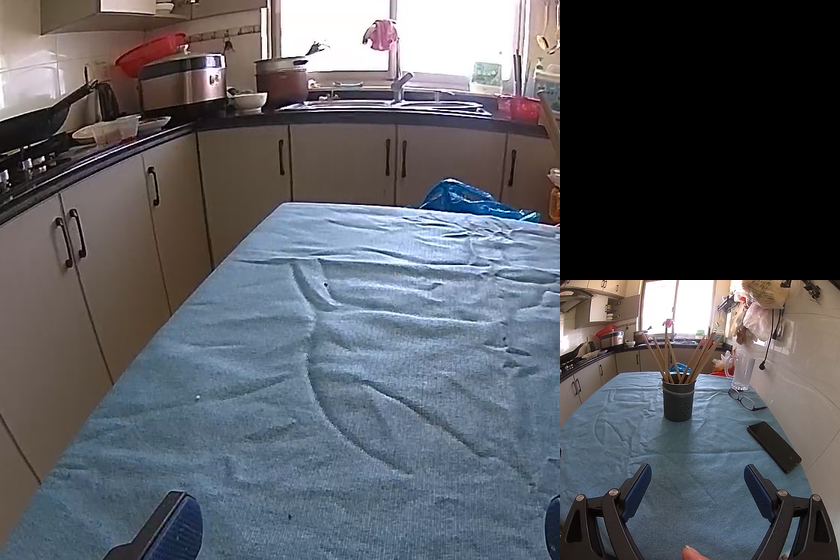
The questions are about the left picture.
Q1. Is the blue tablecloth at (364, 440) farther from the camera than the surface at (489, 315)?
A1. no

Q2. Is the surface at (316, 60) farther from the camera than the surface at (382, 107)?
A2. yes

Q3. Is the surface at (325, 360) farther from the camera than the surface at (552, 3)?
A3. no

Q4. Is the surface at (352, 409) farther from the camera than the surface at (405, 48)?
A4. no

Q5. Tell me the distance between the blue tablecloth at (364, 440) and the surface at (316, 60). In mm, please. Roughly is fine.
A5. roughly 2086 millimeters

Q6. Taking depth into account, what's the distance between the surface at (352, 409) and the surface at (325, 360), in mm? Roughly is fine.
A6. roughly 60 millimeters

